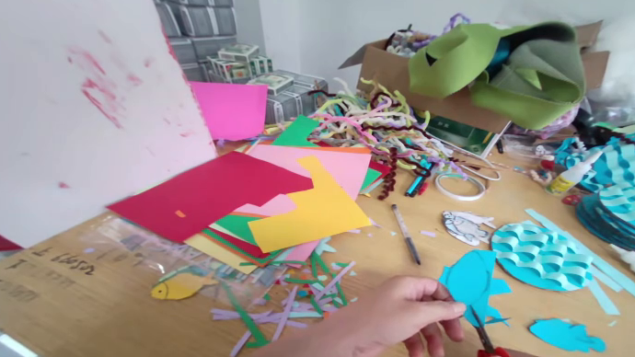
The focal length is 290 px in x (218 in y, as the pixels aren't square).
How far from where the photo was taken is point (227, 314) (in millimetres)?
283

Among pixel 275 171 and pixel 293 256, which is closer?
pixel 293 256

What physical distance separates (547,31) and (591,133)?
452 mm

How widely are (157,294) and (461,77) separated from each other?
484 mm

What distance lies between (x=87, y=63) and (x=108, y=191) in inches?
7.18

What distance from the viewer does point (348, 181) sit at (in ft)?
1.491

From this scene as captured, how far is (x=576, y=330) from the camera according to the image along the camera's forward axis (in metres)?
0.246

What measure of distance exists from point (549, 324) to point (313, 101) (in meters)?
0.663

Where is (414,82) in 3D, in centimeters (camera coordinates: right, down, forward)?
(15.0, -18.9, 45.5)

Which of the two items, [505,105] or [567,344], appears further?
[505,105]

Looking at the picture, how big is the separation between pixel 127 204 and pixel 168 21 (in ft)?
1.686

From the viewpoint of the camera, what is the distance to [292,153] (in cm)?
52.6

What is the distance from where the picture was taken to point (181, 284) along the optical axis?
31.6cm

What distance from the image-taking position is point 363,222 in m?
0.381

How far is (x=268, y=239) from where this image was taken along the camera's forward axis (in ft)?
1.172

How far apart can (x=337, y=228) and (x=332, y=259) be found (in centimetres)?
5.4

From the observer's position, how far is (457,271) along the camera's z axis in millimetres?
232

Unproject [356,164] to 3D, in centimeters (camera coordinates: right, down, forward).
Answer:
(6.6, -2.9, 48.0)

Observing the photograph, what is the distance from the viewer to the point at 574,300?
27.9 cm

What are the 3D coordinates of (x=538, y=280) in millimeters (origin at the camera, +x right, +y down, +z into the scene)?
(278, 168, 299)
